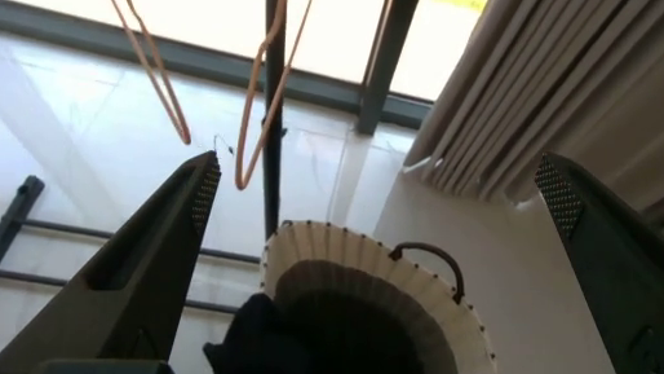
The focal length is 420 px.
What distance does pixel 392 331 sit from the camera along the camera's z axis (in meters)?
0.993

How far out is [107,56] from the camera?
4.109 feet

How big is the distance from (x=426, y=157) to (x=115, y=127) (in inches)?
37.15

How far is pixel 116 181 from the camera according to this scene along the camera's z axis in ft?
3.696

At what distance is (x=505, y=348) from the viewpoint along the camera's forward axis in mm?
1214

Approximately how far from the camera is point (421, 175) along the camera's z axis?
4.573ft

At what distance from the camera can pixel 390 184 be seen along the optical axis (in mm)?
1350

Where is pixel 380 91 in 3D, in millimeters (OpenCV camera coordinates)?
(151, -296, 1284)

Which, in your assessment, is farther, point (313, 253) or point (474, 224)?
point (474, 224)

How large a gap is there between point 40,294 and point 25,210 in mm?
221

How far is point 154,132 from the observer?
1.179m

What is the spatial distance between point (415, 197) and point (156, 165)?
30.87 inches

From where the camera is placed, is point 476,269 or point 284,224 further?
point 476,269

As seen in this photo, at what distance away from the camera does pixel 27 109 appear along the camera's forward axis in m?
1.160

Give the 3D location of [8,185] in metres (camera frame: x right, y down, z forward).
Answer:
(-0.837, -0.004, 1.091)

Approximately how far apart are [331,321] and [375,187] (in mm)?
487

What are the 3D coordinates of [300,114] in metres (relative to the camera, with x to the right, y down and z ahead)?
(-0.101, -0.233, 1.345)

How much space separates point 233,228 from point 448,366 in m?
0.630

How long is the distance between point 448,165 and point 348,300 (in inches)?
22.45

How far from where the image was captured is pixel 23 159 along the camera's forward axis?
3.663ft

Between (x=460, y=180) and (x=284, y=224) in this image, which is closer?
(x=284, y=224)
